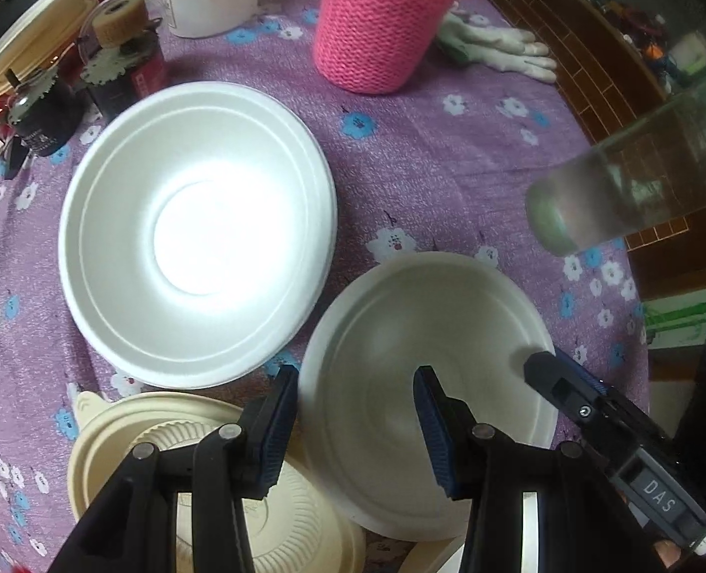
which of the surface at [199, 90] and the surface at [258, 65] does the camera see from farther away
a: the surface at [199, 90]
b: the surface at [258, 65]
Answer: b: the surface at [258, 65]
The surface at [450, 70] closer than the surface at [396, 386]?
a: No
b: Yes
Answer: a: No
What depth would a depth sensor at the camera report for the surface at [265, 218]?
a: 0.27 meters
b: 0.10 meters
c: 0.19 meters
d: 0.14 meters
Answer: d: 0.14 meters
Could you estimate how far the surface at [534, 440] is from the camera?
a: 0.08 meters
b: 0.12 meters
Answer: b: 0.12 meters
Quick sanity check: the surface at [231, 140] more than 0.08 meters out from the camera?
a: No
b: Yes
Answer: b: Yes
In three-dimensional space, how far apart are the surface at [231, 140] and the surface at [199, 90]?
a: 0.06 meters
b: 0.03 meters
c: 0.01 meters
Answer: b: 0.03 meters
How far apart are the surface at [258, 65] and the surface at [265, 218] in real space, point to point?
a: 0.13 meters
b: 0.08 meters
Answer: a: 0.13 meters
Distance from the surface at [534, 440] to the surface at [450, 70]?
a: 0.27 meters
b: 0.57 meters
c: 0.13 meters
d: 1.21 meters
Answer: a: 0.27 meters
